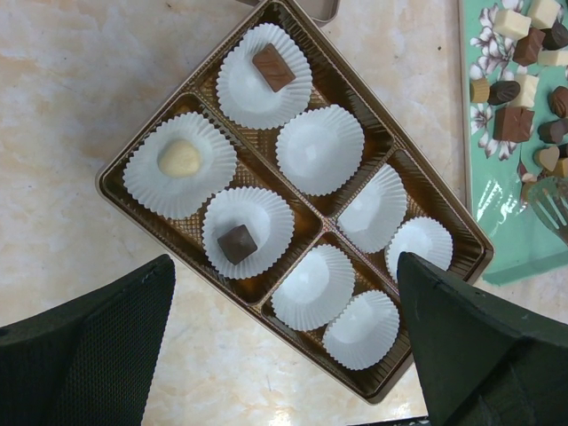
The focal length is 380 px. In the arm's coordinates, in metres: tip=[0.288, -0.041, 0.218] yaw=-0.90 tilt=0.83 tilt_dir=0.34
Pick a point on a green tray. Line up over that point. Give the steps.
Green tray: at (532, 252)
Where the gripper would land: (214, 216)
Offset right in the image ~ 0.396 m
Offset up in the image ~ -0.063 m
Image right, in the arm's axes = (cos(yaw), sin(yaw)) = (cos(-0.90), sin(-0.90)) = (0.622, -0.783)
Image up, in the arm's axes = (-sin(yaw), cos(yaw)) = (0.783, 0.622)
Move = offset right * image right + offset up * image up = 0.396 * (0.622, -0.783) + (-0.063) * (0.783, 0.622) = (0.197, -0.349) m
Goal = tip + move = (0.288, -0.041) + (0.197, -0.349) = (0.485, -0.390) m
Distance to move = sqrt(0.197**2 + (-0.349)**2) = 0.401 m
Lined up already (within 0.02 m)? 0.401 >= 0.02, so no
